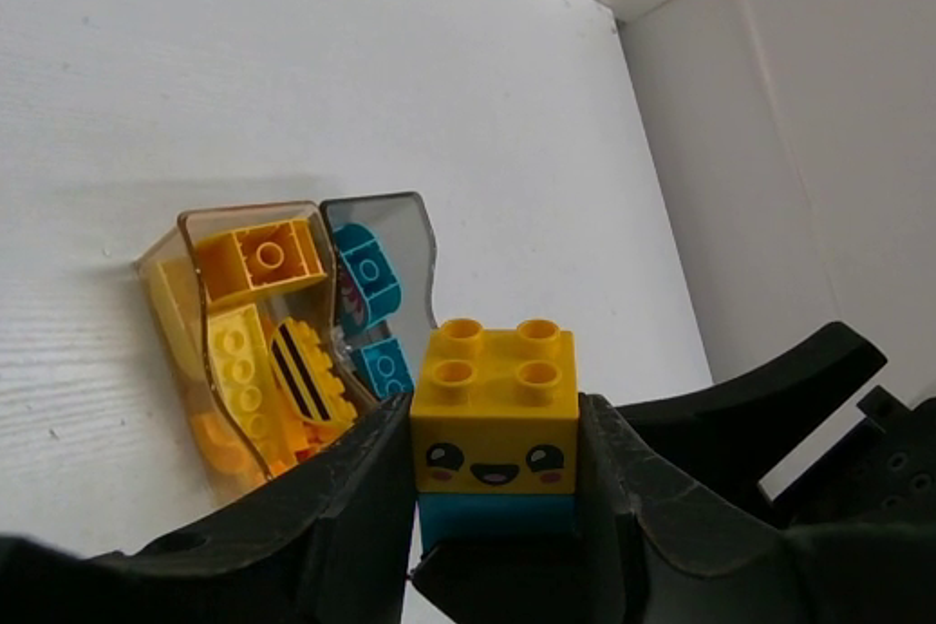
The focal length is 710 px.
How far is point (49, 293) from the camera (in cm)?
33.2
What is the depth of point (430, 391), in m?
0.14
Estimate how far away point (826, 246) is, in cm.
79.8
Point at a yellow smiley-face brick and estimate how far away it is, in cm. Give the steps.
Pixel: (494, 400)
Edges: (412, 406), (577, 406)
Apparent size = 577 − 412 = 165 px
True size ≈ 3.1 cm
Depth = focal length × true size ÷ apparent size = 710 × 3.1 ÷ 165 = 13.3 cm
